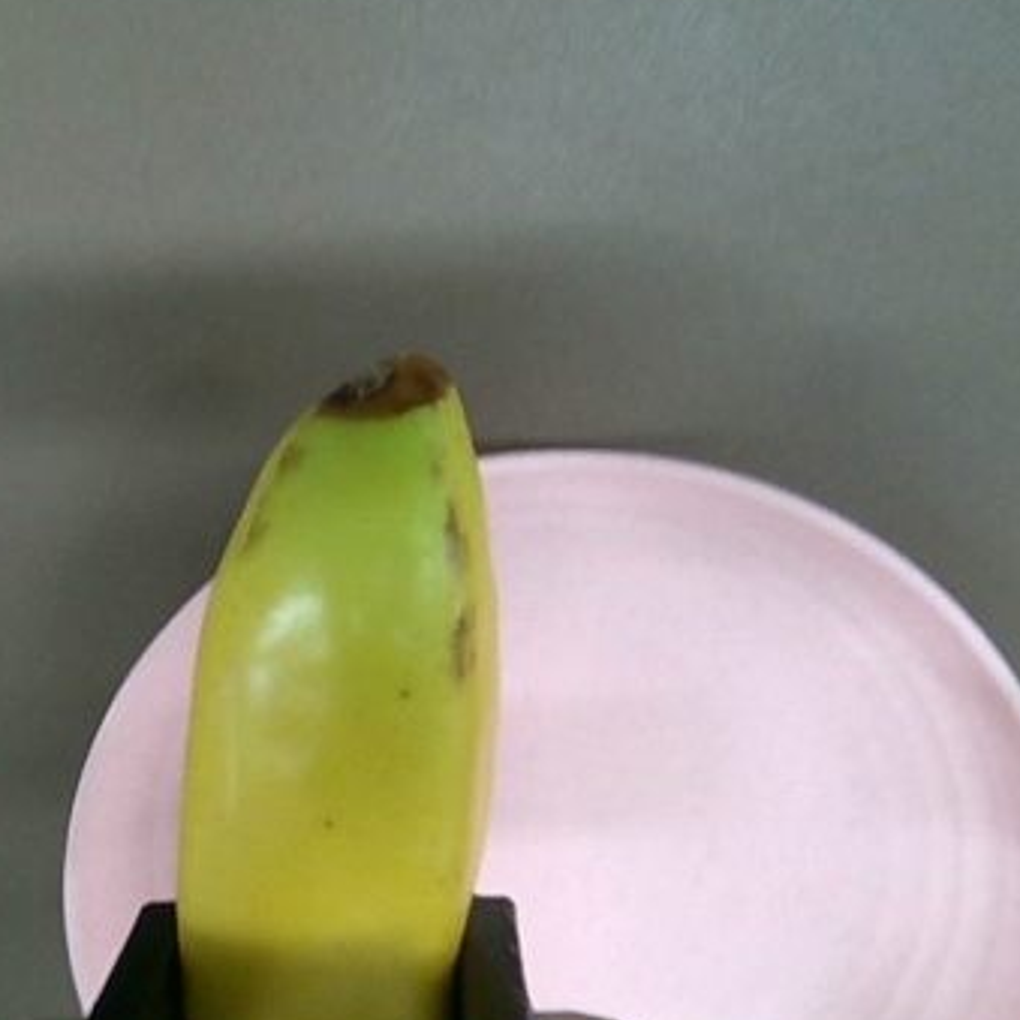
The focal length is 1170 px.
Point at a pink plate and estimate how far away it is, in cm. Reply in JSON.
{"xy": [759, 777], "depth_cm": 23.7}
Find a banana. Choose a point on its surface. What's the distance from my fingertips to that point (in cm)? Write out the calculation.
Where the fingertips would meet: at (325, 961), depth ~ 16.4 cm
Banana: at (335, 714), depth ~ 12.6 cm
Ahead = object depth - fingertip depth = 12.6 - 16.4 = -3.8 cm
Right of the fingertips ~ 0.4 cm
Down from the fingertips ~ -4.1 cm
Total distance = sqrt(ahead**2 + right**2 + down**2) = sqrt((-3.8)**2 + 0.4**2 + (-4.1)**2) = 5.6 cm
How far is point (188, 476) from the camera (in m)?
0.233
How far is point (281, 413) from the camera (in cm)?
22.8
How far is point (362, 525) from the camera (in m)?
0.126
